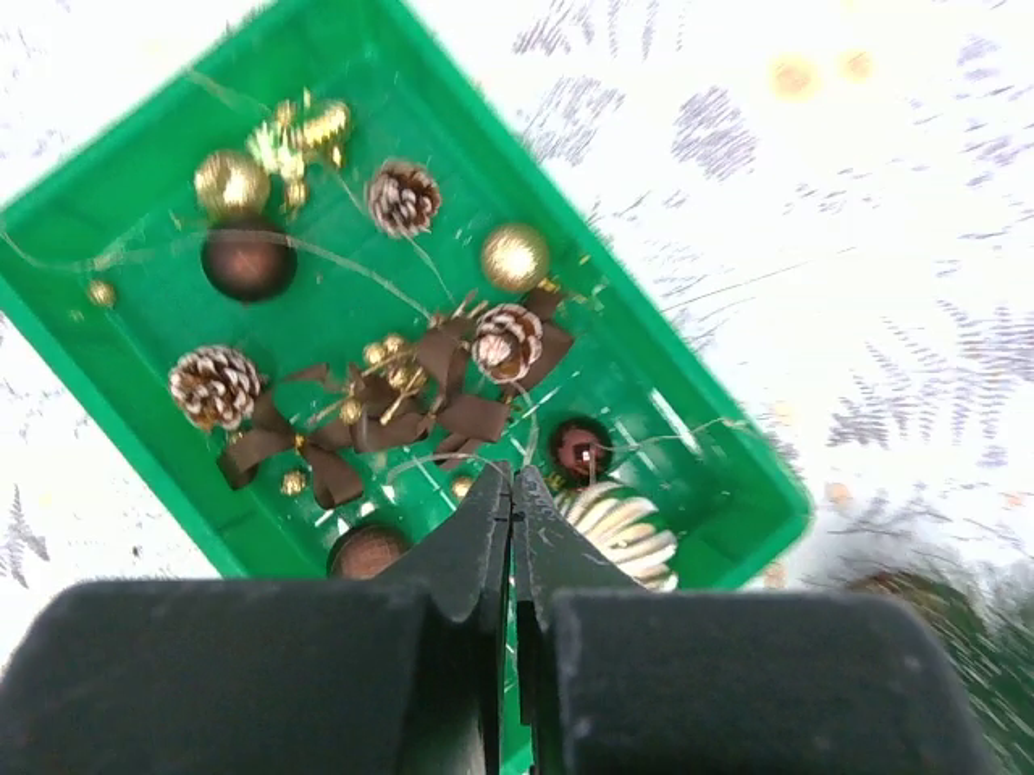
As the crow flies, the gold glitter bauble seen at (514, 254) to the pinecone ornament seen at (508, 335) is 0.042m.
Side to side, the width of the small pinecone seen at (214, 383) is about 0.044m.
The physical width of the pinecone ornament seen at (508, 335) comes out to 0.037m.
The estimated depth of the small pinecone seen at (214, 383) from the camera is 0.319m.
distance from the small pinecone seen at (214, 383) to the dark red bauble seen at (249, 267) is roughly 0.062m
